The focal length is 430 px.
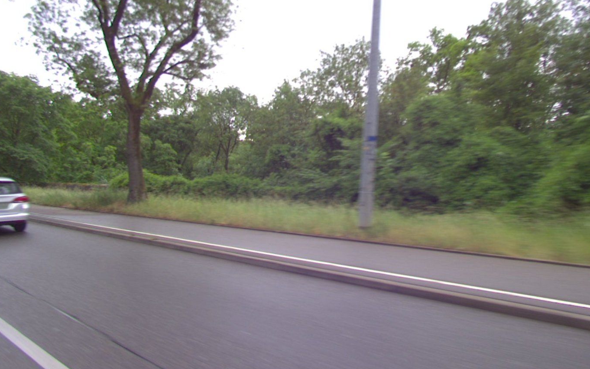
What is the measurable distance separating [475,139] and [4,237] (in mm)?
13240

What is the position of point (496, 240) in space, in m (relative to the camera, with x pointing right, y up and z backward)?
(3.85, -1.03, -8.07)

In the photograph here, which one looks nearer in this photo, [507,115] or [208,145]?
[507,115]

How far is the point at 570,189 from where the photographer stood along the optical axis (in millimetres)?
9399

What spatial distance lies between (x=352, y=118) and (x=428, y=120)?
10004mm

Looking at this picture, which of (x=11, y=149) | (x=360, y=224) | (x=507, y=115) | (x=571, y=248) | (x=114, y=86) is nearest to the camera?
(x=571, y=248)

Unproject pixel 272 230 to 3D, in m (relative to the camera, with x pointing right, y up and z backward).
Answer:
(-0.55, -1.14, -11.24)

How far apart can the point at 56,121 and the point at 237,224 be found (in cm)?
3608

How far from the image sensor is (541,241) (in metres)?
7.59

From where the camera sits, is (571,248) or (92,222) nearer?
(571,248)

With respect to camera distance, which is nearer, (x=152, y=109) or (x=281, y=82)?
(x=152, y=109)

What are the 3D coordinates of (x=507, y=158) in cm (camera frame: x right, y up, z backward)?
(636, 75, -1250)

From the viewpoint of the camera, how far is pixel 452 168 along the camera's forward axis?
12822mm

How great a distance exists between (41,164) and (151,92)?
25.3 metres

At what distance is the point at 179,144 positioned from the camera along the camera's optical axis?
200 feet

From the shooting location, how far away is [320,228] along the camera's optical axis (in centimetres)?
1038

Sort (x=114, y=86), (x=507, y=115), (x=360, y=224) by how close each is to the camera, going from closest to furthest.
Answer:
(x=360, y=224) → (x=507, y=115) → (x=114, y=86)

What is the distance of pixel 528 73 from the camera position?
1492 cm

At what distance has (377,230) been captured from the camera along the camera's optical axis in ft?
30.6

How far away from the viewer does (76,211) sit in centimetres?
1976

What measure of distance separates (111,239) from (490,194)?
9.91 m

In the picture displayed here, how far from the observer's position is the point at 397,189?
45.4 ft

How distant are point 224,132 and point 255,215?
5015 centimetres
